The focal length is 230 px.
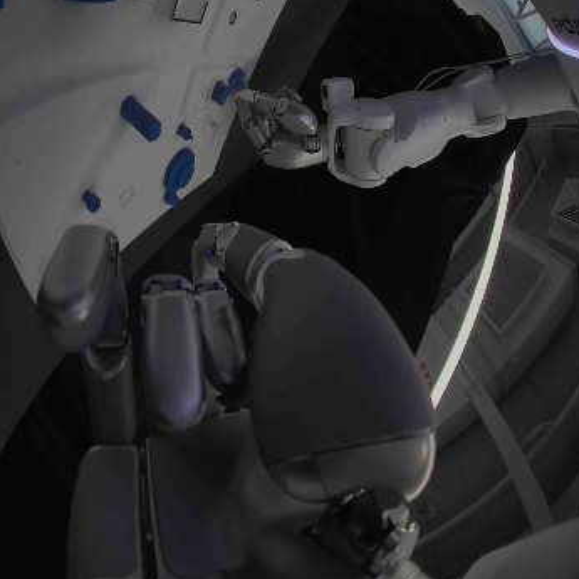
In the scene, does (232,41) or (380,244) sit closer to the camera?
(232,41)

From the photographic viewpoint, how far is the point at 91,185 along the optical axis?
13.9cm

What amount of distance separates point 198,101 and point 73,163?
174mm

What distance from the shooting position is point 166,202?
12.05 inches

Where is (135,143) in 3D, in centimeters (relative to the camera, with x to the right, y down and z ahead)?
(-14.6, -11.3, 16.5)

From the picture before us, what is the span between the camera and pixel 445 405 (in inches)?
78.46

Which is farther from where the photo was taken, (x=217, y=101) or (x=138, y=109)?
(x=217, y=101)

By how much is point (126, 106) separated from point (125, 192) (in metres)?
0.101

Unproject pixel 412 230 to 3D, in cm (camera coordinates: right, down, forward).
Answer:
(57.5, -21.1, 96.2)

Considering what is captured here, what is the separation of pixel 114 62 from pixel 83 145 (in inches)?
2.22

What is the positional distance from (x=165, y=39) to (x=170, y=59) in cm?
2.2

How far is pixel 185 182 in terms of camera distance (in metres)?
0.305

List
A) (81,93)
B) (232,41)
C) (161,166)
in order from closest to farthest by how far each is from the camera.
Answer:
(81,93) < (232,41) < (161,166)

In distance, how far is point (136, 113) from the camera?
0.126 meters

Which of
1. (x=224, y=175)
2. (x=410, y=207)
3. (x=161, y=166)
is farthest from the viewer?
(x=410, y=207)

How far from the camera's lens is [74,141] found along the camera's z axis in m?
0.098

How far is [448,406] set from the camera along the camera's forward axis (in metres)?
1.986

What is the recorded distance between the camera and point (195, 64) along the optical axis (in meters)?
0.185

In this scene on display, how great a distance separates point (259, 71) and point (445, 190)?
1066 mm

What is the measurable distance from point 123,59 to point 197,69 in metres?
0.103

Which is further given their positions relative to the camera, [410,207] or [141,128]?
[410,207]

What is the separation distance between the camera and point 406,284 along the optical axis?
102.5 centimetres

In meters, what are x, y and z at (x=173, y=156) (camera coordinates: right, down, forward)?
(-0.159, -0.149, 0.266)
